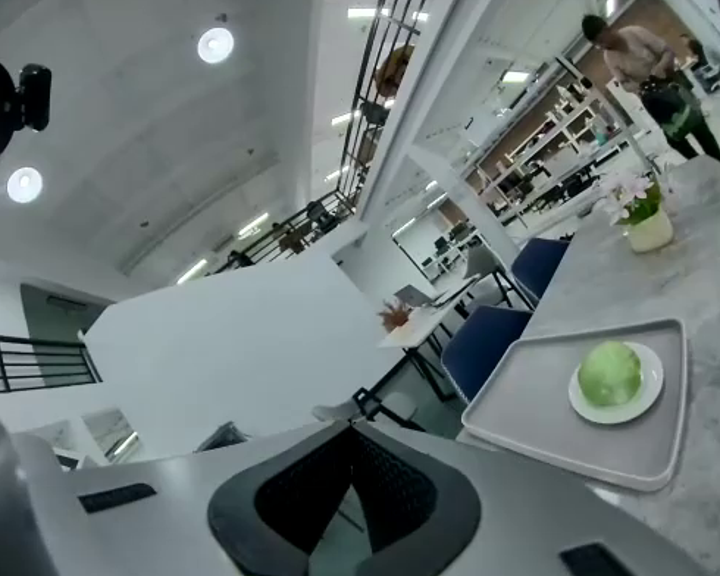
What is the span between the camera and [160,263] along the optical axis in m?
4.66

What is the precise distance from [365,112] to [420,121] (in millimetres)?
1294

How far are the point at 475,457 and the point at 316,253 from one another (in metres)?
3.34

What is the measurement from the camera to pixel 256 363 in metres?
2.52

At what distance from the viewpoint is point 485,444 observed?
1.107ft

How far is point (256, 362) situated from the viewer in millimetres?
2528

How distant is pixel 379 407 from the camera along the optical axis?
42.86 inches

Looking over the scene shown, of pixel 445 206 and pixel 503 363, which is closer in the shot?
pixel 503 363

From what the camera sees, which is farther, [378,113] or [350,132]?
[350,132]

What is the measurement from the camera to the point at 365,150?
398.8 centimetres

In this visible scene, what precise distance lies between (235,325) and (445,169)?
352.5 cm

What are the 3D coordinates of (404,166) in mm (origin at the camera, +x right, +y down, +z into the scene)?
(776, -2107, 3635)

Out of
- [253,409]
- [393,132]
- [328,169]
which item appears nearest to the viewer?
[253,409]

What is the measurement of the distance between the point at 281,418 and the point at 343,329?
1.42 metres

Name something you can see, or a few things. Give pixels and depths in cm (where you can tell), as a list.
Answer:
- vegetable (609,372)
- tray (544,407): 29.2 cm

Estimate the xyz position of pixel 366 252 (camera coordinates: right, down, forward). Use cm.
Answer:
(17.3, -93.2, 573.0)

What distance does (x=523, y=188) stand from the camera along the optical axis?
94.48 inches

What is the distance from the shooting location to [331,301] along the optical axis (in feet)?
10.03
